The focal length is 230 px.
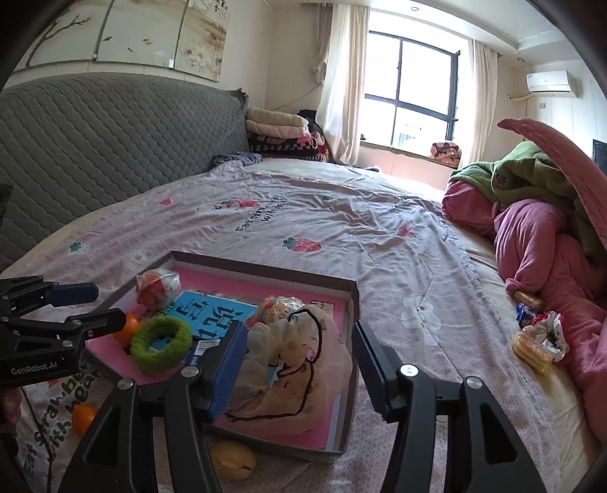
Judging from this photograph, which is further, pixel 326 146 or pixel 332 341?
pixel 326 146

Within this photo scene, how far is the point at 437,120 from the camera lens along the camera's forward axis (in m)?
2.497

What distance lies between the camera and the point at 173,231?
0.451 m

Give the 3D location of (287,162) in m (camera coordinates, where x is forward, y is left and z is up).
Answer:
(1.528, 0.098, 0.729)

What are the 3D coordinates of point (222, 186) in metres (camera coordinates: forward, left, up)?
(0.760, 0.280, 0.279)

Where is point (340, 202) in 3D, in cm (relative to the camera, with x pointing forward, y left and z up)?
(66.7, -11.7, 18.8)

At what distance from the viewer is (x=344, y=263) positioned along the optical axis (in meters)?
0.416

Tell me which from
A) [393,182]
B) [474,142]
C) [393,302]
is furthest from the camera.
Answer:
[474,142]

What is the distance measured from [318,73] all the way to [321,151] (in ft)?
3.608

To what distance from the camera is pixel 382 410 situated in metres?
0.066

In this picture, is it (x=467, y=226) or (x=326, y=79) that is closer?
(x=467, y=226)

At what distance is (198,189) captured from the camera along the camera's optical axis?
0.717 m

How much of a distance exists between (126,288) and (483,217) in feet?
3.146

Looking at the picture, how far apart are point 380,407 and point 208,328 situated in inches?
8.84

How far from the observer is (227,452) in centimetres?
11.6

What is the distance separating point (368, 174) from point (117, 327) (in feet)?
4.883

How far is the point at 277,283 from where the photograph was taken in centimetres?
32.9

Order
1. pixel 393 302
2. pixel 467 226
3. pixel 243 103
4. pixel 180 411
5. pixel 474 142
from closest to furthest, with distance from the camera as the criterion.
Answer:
pixel 180 411, pixel 393 302, pixel 467 226, pixel 243 103, pixel 474 142

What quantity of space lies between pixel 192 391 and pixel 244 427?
0.091m

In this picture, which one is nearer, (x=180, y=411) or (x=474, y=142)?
(x=180, y=411)

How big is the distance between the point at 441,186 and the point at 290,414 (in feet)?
10.152

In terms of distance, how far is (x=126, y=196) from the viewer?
0.696 m

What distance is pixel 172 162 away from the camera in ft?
3.048
